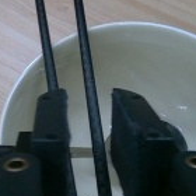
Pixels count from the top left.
1. Check: the spot at (x=130, y=59) nearer than 88 millimeters to camera? Return a boolean.
False
2. Estimate the camera's range to the spot at (x=5, y=128). In millimeters, please. Roughly is fine.
133
3. Is the camera closer to the spot at (x=137, y=105) than to the spot at (x=38, y=67)? Return a boolean.
True
4. Now determine: the spot at (x=39, y=146) or the spot at (x=76, y=98), which is farther from the camera?
spot at (x=76, y=98)
5. How far is the spot at (x=137, y=105) to the spot at (x=130, y=59) in millimeters? Roughly is fine.
84
6. The spot at (x=58, y=156) is how far from the camera in millimeters? Roughly is fine.
74
